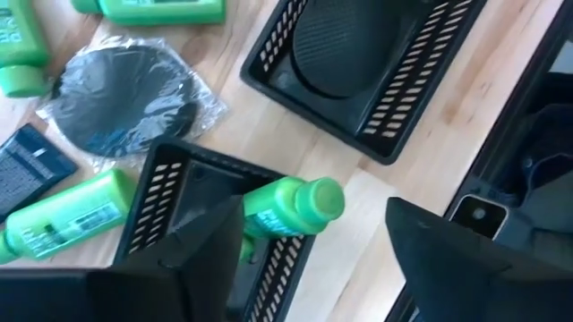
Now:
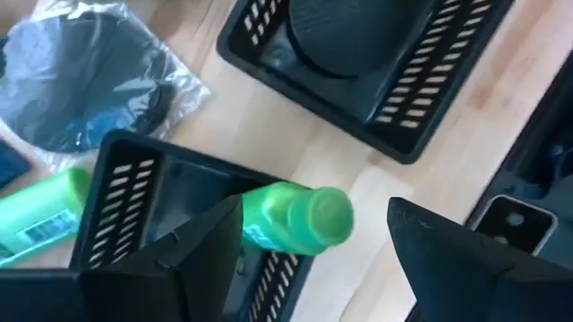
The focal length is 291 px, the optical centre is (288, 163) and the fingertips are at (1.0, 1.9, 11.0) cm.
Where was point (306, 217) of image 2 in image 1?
[309, 200]
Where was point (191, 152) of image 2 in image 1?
[217, 154]
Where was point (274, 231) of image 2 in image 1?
[284, 214]
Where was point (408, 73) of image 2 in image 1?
[388, 94]
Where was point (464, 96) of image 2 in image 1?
[434, 112]
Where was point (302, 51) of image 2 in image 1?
[303, 77]
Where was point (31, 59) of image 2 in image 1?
[87, 82]
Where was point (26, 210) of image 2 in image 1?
[77, 203]
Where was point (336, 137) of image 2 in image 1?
[331, 145]
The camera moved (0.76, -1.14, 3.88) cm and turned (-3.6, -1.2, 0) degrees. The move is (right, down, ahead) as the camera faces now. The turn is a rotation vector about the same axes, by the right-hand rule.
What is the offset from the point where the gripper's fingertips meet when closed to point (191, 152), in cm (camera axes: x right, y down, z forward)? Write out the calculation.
Same point in image 1: (217, 154)
Lens distortion: small
With the camera's turn undone = (217, 154) rotated by (3.6, 1.2, 0) degrees = (223, 136)
Shift in x = 223 - 191 = 32 px
Pixels from centre = 223 - 288 = -65 px
Depth = (focal length * move right - pixels from centre * move ahead) / shift = (291 * 0.76 - (-65) * 3.88) / 32 = (221.16 - (-252.2)) / 32 = 473.36 / 32 = 14.8 cm
Right of the camera = (x - centre x) * depth / focal length = (191 - 288) * 14.8 / 291 = -4.9 cm
Down from the camera = (y - centre y) * depth / focal length = (152 - 163) * 14.8 / 291 = -0.6 cm
From the fingertips = (right, down, depth) - fingertips = (-4.9, -0.6, 14.8) - (1.0, 1.9, 11.0) = (-5.9, -2.5, 3.8) cm
Is that point where the fingertips would close? no
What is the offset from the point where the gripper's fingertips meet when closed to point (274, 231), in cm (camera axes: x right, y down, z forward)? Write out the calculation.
Same point in image 1: (284, 214)
Lens distortion: small
With the camera's turn undone = (284, 214) rotated by (3.6, 1.2, 0) degrees = (290, 195)
Shift in y = 195 - 231 = -36 px
Pixels from centre = 195 - 163 = 32 px
Depth = (focal length * move down - pixels from centre * move ahead) / shift = (291 * (-1.14) - 32 * 3.88) / (-36) = (-331.74 - 124.16) / (-36) = -455.9 / (-36) = 12.7 cm
Right of the camera = (x - centre x) * depth / focal length = (274 - 288) * 12.7 / 291 = -0.6 cm
Down from the camera = (y - centre y) * depth / focal length = (231 - 163) * 12.7 / 291 = 3.0 cm
From the fingertips = (right, down, depth) - fingertips = (-0.6, 3.0, 12.7) - (1.0, 1.9, 11.0) = (-1.6, 1.1, 1.7) cm
Is that point where the fingertips would close? maybe
